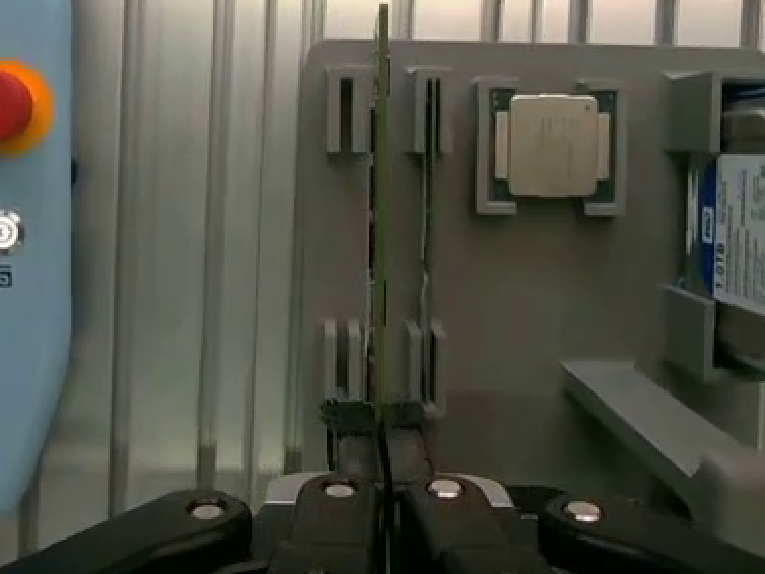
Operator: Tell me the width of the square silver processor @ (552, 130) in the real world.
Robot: 40 millimetres, roughly.
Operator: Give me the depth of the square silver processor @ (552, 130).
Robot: It's roughly 340 millimetres from the lens.
